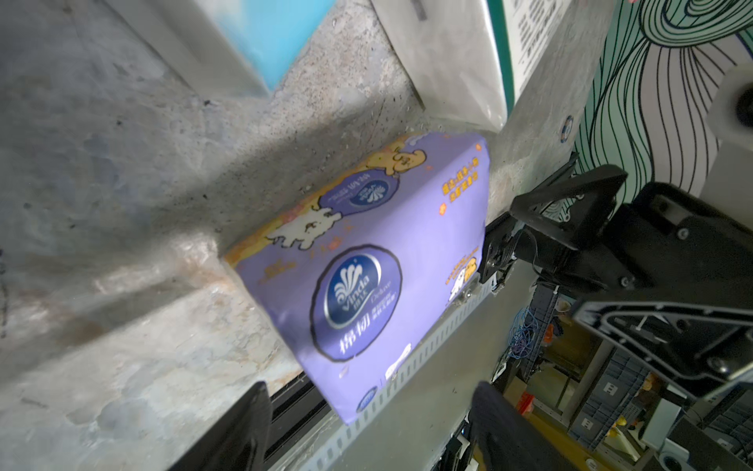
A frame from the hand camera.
Left/right offset of the purple pack seen at (354, 270) with respect to the end effector? I need it in cm. Answer: 0.7 centimeters left
Along the gripper frame's vertical axis, how far is the purple pack seen at (354, 270) from where the gripper points? I need it in cm. Answer: 3.2 centimeters up
Quick one: depth of the purple pack seen at (354, 270)? I need it in cm. Answer: 10.2 centimeters
